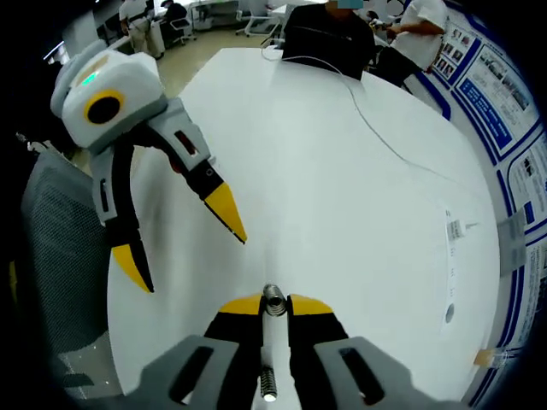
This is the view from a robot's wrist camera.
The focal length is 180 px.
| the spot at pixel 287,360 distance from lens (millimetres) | 158 |
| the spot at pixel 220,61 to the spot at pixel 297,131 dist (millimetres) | 345 |
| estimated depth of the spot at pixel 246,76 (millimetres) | 316 |
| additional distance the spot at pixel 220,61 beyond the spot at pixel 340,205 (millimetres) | 113 |
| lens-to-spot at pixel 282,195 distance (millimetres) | 226 |
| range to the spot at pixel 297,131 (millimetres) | 265 |
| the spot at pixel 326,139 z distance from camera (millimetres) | 267 |
